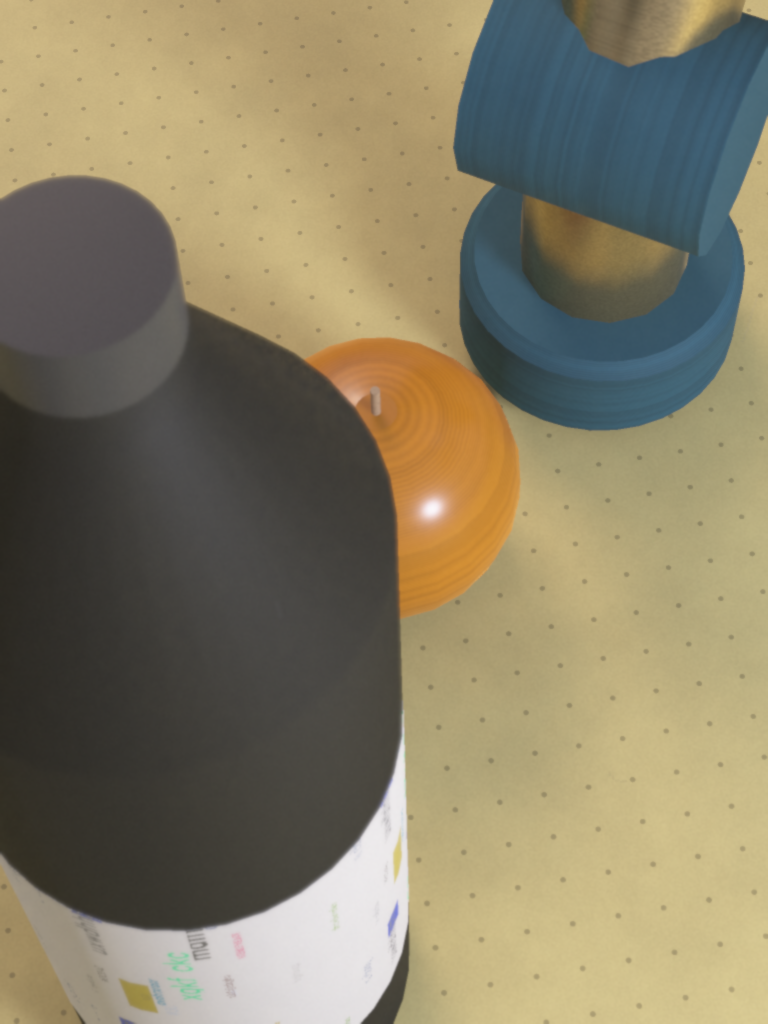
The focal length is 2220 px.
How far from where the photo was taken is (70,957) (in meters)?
0.46

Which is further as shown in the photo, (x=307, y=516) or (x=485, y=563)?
(x=485, y=563)

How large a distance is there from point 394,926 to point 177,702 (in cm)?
17.8

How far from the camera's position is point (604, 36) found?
546 millimetres

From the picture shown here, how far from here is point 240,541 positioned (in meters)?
0.34

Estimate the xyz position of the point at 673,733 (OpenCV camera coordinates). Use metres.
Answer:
(0.079, 0.060, 0.604)

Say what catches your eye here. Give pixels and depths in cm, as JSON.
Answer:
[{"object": "bottle", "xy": [190, 643], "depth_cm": 34.0}]

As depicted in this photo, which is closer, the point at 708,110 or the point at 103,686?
the point at 103,686

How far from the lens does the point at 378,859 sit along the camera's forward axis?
1.484 feet

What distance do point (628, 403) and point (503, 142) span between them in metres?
0.10

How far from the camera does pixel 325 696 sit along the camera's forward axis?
0.36 meters

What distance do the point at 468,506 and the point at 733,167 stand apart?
4.34 inches

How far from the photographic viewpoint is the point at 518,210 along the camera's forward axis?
64.5 centimetres

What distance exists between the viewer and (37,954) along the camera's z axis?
578 millimetres

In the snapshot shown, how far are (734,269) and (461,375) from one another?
0.321 feet

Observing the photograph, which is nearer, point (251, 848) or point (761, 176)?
point (251, 848)

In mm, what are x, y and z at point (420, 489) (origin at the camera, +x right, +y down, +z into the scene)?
(9, -6, 568)

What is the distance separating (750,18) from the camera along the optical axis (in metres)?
0.56
